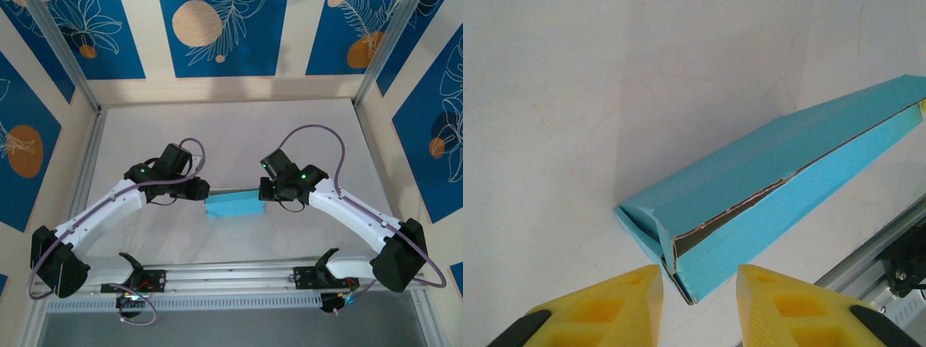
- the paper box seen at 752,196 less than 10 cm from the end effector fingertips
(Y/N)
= Y
